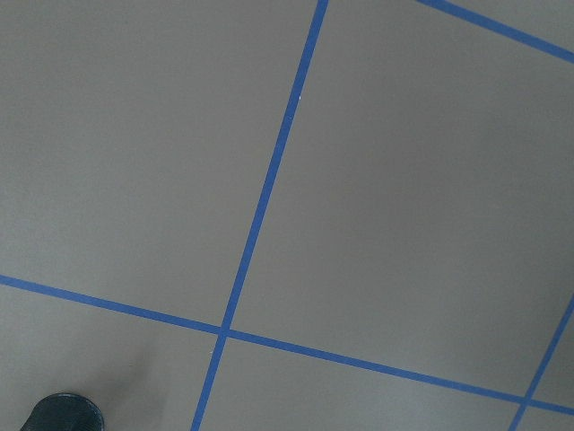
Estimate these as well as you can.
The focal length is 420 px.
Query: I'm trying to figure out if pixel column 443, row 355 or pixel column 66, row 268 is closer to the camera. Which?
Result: Out of pixel column 443, row 355 and pixel column 66, row 268, closest to the camera is pixel column 66, row 268.
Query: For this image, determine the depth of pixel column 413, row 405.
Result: The image puts pixel column 413, row 405 at a depth of 20.6 inches.
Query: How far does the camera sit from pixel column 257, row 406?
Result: From the lens, pixel column 257, row 406 is about 19.8 inches away.
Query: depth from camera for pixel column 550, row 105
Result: The scene depth at pixel column 550, row 105 is 17.7 inches.
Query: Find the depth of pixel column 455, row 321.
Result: The distance from the camera to pixel column 455, row 321 is 19.7 inches.
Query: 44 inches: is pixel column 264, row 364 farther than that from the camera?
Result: No
